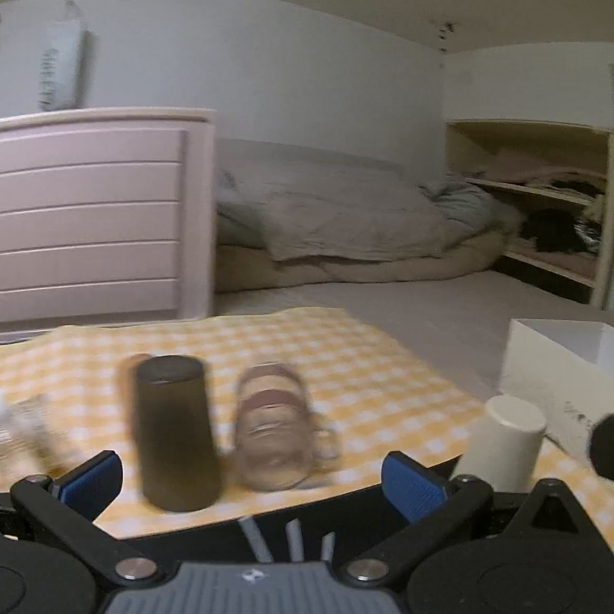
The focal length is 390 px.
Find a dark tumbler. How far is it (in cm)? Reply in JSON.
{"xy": [172, 431], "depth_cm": 29.1}
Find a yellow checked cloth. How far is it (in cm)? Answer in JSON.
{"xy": [383, 400], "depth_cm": 47.1}
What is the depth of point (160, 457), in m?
0.294
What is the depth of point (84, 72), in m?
0.890
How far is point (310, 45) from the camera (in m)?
1.055
